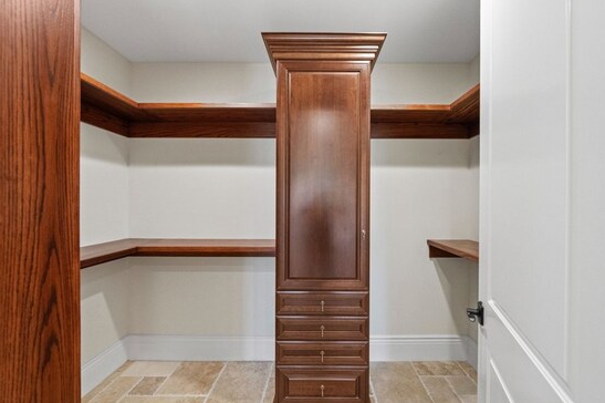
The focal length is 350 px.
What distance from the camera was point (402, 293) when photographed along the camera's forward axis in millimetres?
2768

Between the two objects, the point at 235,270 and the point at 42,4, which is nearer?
the point at 42,4

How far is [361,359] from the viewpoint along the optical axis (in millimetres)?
2020

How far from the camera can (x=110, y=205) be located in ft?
8.55

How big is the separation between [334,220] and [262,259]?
1.02 metres

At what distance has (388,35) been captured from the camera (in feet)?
7.65

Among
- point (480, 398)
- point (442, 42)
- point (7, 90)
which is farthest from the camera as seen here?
point (442, 42)

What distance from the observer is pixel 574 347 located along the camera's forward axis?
0.53 m

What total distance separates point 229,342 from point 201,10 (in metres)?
2.39

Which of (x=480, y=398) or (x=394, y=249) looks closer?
(x=480, y=398)

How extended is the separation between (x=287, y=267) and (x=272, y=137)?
3.79ft

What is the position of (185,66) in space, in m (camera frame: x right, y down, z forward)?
(-0.94, -1.08, 2.83)

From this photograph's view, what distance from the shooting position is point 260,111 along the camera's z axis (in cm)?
241

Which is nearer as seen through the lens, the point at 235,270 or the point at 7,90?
the point at 7,90

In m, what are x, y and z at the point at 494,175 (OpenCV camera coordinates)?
(0.54, -0.07, 0.95)

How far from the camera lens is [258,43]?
2.47 m

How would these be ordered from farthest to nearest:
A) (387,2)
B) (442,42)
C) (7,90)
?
(442,42) → (387,2) → (7,90)

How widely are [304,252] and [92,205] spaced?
1520 millimetres

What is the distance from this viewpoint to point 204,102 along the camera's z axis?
2.83m

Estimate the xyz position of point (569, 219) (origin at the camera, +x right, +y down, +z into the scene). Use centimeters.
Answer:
(44, 3, 56)

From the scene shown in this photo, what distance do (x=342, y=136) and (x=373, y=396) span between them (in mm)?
1694

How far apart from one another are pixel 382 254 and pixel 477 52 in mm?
1691

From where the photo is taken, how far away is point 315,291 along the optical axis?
2037 mm
